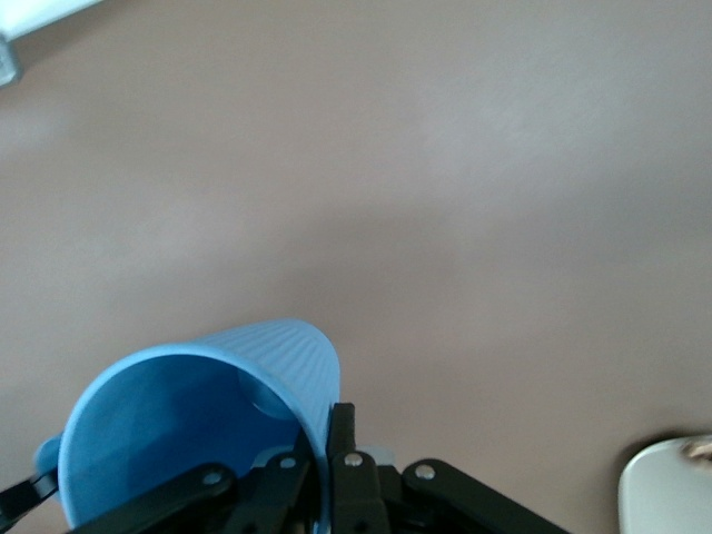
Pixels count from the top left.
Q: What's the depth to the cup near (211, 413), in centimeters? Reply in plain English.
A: Looking through the camera, the cup near (211, 413) is about 19.4 cm away.
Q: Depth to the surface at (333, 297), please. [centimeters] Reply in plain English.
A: From the viewpoint of this photo, the surface at (333, 297) is 47.6 cm away.
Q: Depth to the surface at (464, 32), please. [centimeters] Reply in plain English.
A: The surface at (464, 32) sits 40.3 cm from the camera.
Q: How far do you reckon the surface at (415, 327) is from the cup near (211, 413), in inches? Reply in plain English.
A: From the surface at (415, 327) to the cup near (211, 413) it is 12.0 in.
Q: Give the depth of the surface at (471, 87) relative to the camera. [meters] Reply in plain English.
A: The surface at (471, 87) lies at roughly 0.413 m from the camera.
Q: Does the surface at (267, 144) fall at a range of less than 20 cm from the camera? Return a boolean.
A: False
